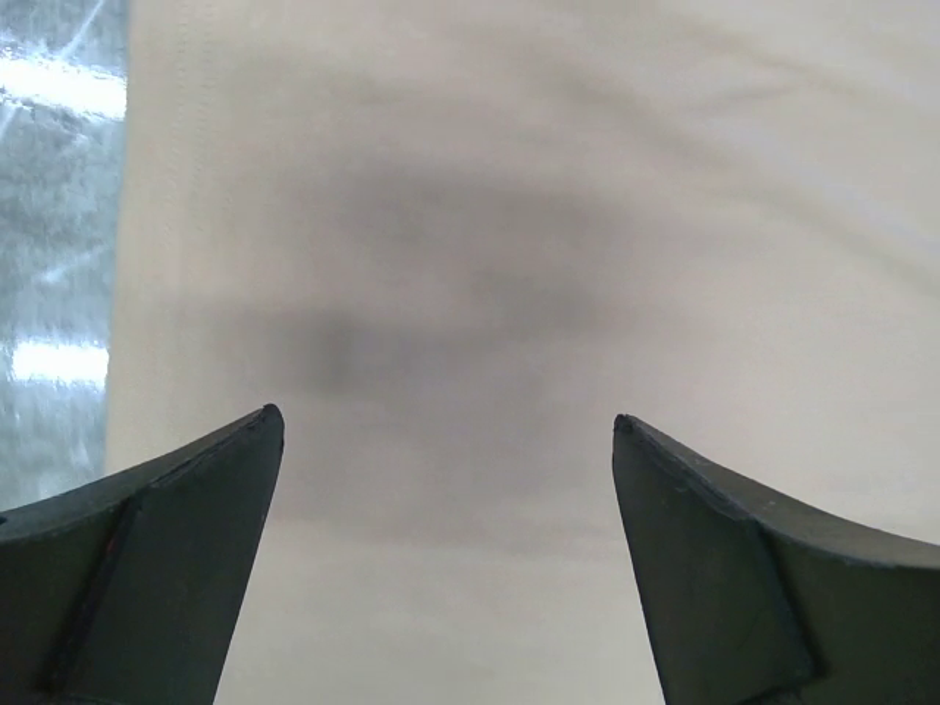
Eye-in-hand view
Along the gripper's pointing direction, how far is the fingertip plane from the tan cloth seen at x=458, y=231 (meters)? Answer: Roughly 0.089m
